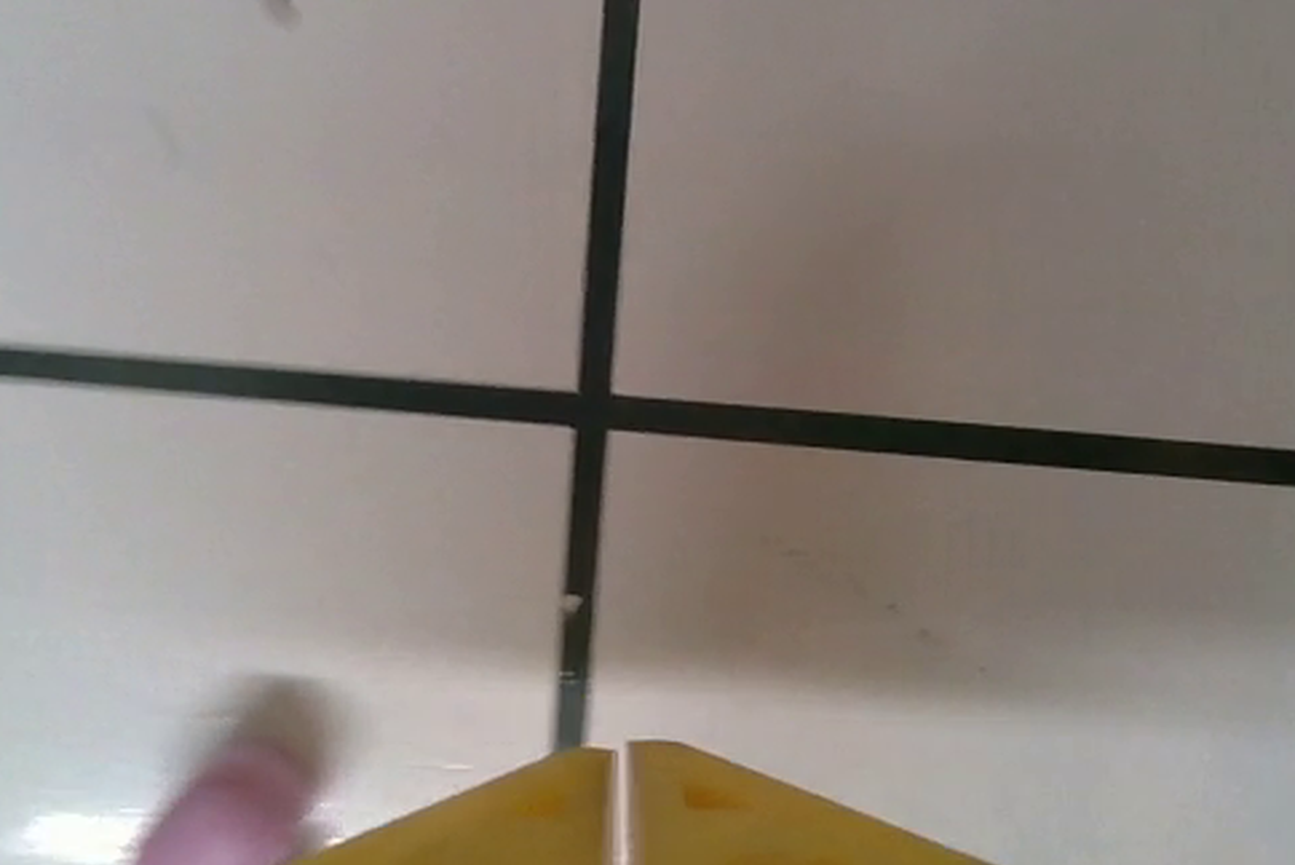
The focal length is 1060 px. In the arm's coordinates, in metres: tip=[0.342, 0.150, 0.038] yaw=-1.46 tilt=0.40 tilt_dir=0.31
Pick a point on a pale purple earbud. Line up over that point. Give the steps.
Pale purple earbud: at (223, 834)
Going straight down, the gripper lands at: (641, 695)
Offset right in the image ≈ -0.049 m
Offset up in the image ≈ -0.017 m
Image right, in the arm's axes = (cos(yaw), sin(yaw)) = (cos(-1.46), sin(-1.46)) = (0.111, -0.994)
Image up, in the arm's axes = (-sin(yaw), cos(yaw)) = (0.994, 0.111)
Move = offset right × image right + offset up × image up = -0.049 × (0.111, -0.994) + (-0.017) × (0.994, 0.111) = (-0.022, 0.047) m
New position = tip + move = (0.342, 0.150) + (-0.022, 0.047) = (0.320, 0.197) m
Distance to move = √((-0.022)² + 0.047²) = 0.052 m
Lined up to begin with (within 0.02 m)? 0.052 ≥ 0.02, so no
